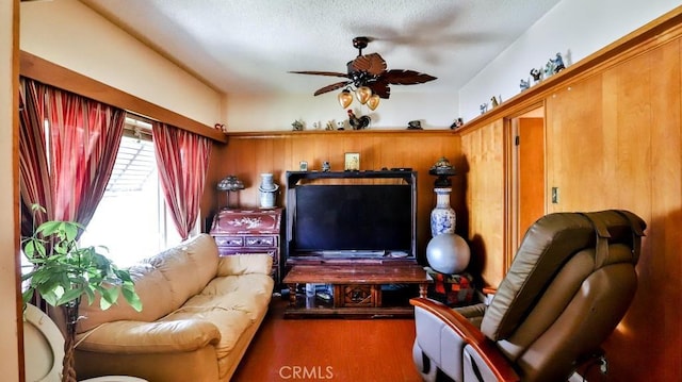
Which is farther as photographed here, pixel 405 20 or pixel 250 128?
pixel 250 128

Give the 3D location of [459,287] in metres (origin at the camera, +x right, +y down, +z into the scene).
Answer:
(1.27, 1.03, 3.12)

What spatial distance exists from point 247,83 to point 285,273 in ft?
7.80

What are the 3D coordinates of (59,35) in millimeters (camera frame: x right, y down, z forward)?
(-1704, -941, 1770)

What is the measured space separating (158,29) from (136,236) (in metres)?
1.88

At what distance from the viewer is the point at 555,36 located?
2.05m

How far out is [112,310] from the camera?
5.64 ft

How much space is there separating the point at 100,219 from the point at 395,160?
3.14m

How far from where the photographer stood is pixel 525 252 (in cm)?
124

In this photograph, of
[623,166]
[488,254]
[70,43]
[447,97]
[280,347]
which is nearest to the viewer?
[623,166]

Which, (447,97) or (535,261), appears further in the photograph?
(447,97)

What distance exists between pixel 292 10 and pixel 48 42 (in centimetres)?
146

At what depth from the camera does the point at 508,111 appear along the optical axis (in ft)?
8.57

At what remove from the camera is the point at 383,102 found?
3.87 metres

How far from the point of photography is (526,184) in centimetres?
279

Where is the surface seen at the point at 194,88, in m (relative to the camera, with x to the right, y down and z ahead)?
(-1.64, -1.15, 3.28)

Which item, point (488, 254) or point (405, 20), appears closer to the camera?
point (405, 20)

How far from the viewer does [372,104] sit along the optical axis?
2.35 meters

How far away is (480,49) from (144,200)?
3.56m

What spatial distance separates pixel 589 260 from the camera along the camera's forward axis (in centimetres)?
119

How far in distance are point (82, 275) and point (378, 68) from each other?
6.73 ft

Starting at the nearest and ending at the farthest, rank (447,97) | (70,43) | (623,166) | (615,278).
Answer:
(615,278) → (623,166) → (70,43) → (447,97)

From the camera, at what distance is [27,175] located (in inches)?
61.1
